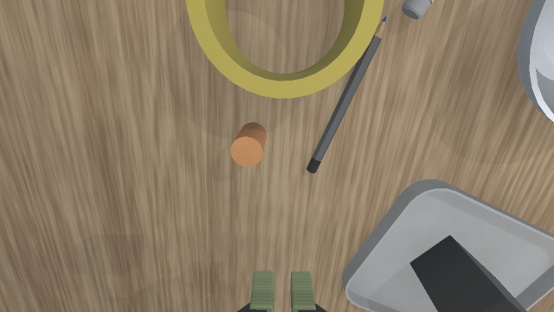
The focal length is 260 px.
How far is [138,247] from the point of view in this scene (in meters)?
0.245

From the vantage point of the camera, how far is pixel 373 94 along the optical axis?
18.6 centimetres

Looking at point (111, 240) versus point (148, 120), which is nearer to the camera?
point (148, 120)

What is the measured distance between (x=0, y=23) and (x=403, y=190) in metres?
0.314

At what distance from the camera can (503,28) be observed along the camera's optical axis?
0.168 meters

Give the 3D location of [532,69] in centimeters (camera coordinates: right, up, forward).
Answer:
(13.6, 4.6, 14.0)

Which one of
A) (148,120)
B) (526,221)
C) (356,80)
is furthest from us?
(526,221)

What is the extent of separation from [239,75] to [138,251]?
0.666ft

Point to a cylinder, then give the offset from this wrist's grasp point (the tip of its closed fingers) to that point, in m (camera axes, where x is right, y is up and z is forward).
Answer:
(248, 145), offset (-0.020, 0.069, 0.036)

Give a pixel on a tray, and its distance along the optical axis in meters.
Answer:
(432, 224), 0.221 meters

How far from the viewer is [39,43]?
0.181 meters

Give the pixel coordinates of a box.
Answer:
[460,281]

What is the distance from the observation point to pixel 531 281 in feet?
0.788

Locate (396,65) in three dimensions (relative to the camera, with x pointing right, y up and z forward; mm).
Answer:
(81, 61, 179)

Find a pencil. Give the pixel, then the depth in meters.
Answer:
[345, 99], 0.180 meters

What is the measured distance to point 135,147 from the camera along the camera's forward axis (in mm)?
207

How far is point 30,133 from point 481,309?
1.146ft

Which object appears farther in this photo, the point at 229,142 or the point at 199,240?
the point at 199,240

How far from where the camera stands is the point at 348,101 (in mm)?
181

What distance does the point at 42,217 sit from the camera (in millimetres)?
236

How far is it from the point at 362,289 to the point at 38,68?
1.051ft
